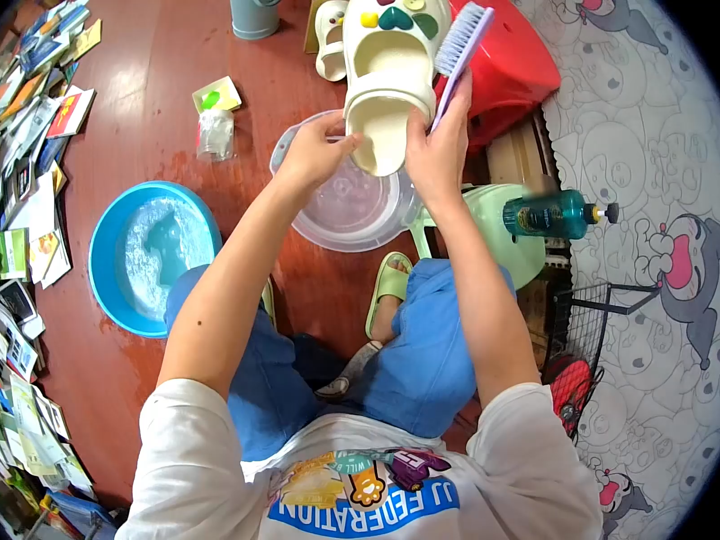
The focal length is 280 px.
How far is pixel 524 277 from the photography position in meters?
0.582

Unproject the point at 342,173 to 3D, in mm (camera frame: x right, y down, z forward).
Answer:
(-44, -263, 727)

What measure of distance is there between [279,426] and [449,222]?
0.375m

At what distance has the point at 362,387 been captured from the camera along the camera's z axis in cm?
49.3

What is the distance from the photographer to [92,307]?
575 millimetres

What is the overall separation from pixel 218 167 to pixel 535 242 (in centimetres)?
84.8

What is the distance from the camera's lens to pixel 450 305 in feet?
1.168

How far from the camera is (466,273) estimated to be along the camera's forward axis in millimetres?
288

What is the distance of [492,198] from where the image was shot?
532mm

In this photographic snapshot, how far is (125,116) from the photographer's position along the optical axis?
545 mm

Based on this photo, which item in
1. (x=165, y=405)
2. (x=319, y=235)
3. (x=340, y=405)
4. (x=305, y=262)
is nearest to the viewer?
(x=165, y=405)

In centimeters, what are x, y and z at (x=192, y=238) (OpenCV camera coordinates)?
(-40.2, -7.9, 58.0)

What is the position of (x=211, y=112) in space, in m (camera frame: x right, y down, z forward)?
(-0.365, -0.406, 0.545)

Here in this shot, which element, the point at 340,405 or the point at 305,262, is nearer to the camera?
the point at 340,405

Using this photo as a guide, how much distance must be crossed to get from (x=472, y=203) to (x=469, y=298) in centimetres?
31.8

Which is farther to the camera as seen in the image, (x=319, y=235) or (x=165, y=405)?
(x=319, y=235)

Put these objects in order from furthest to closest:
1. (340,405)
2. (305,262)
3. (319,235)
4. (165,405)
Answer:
(305,262), (319,235), (340,405), (165,405)

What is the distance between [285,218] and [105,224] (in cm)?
58.0

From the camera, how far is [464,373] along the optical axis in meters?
0.363

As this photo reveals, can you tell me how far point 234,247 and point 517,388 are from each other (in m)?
0.313

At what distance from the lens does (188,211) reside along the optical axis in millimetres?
574

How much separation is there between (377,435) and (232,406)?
0.731 feet
